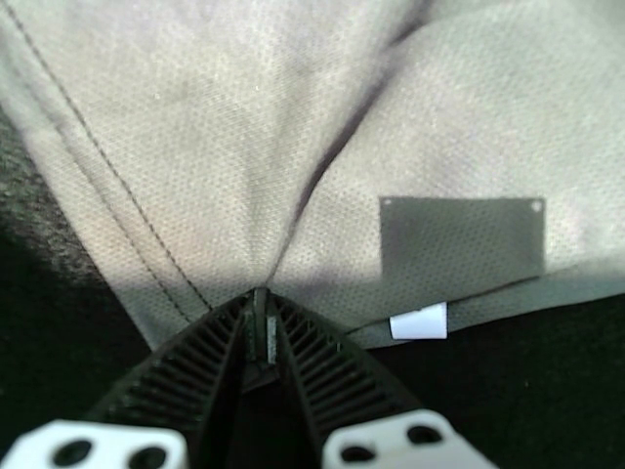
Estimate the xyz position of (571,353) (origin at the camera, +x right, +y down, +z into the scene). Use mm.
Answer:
(83, 39, 138)

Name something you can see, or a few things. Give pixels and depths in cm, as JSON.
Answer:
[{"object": "small white tag", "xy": [419, 320], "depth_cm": 12.9}, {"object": "hem", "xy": [164, 305], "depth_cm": 12.7}]

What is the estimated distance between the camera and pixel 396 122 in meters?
0.121

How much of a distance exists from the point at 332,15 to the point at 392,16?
1.6 cm

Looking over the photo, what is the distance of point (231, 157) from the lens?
0.406 feet

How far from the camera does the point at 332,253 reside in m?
0.125

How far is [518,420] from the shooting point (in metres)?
0.145

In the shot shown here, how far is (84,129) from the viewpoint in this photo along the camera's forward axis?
122 millimetres

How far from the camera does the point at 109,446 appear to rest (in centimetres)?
6.9

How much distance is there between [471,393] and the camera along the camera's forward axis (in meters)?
0.143

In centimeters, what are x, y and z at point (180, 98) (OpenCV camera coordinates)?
(-3.4, -3.6, 12.3)

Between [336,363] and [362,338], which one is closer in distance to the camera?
[336,363]

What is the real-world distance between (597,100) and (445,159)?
0.144 feet

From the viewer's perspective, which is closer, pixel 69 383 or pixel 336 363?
pixel 336 363

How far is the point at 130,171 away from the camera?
12.3cm

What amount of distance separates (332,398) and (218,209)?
0.061 metres

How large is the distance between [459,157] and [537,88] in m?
0.028
